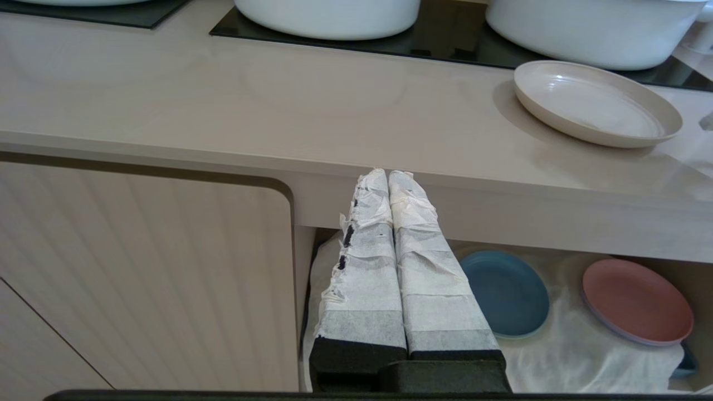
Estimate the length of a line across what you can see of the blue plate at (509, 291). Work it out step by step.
Real size ≈ 18.3 cm
Endpoints: (489, 250), (530, 333)
Size in pixels = √((530 − 489)² + (333 − 250)²) = 93 px
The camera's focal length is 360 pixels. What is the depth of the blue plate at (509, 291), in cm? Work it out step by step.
Distance from the camera = focal length × real size / size in pixels = 360 × 18.3 / 93 = 70.8 cm
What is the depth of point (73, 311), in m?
0.530
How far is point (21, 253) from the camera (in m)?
0.441
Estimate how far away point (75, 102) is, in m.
0.372
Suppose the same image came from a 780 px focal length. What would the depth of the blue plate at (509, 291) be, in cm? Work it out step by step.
Distance from the camera = focal length × real size / size in pixels = 780 × 18.3 / 93 = 153.5 cm
